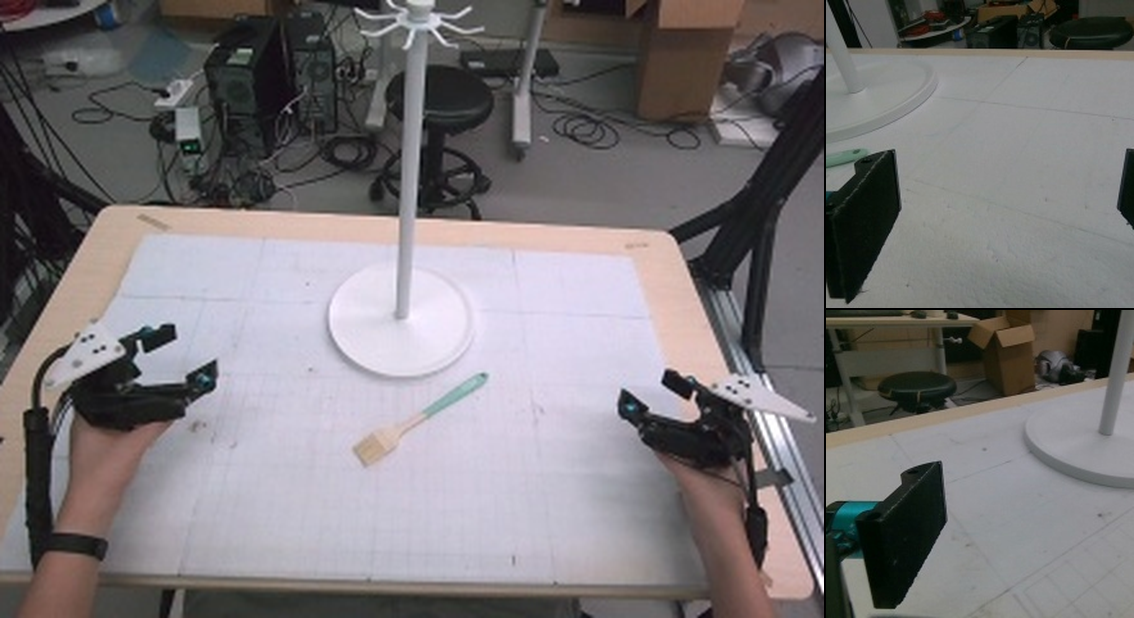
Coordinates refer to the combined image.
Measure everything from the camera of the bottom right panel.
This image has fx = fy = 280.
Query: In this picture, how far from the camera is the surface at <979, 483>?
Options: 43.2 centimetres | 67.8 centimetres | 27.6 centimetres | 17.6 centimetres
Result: 27.6 centimetres
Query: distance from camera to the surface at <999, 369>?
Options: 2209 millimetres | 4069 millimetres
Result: 2209 millimetres
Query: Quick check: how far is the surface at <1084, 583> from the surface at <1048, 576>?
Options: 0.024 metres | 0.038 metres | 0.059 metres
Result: 0.024 metres
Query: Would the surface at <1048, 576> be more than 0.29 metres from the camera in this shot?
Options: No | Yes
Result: No
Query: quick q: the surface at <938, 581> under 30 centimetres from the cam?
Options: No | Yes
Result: Yes
